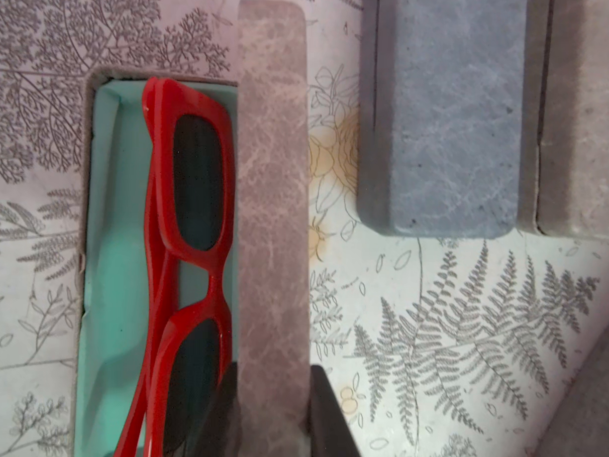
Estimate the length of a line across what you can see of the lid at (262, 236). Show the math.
Physical span ≈ 1.6 cm
Opposite edges: (237, 237), (307, 236)
Span in pixels = √((307 − 237)² + (237 − 236)²) = 70 px
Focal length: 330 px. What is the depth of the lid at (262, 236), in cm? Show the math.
Depth = focal length × physical span ÷ span in pixels = 330 × 1.6 ÷ 70 = 7.5 cm
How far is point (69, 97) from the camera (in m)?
0.150
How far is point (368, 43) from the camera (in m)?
0.165
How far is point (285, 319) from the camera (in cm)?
7.7
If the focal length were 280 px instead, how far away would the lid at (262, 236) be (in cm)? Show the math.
Depth = focal length × physical span ÷ span in pixels = 280 × 1.6 ÷ 70 = 6.4 cm
